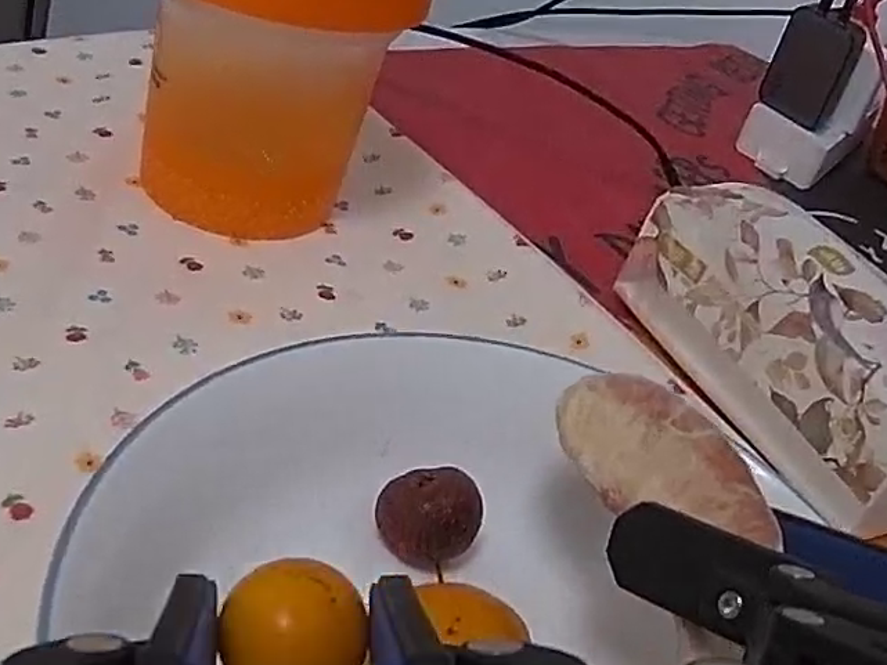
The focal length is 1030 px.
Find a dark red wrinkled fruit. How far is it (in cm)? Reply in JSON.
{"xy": [428, 509], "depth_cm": 24.1}
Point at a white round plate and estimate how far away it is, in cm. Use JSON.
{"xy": [274, 459], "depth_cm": 24.3}
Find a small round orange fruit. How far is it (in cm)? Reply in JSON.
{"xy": [289, 628], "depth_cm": 13.8}
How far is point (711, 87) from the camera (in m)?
0.64
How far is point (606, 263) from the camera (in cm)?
40.9
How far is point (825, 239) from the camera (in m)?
0.32
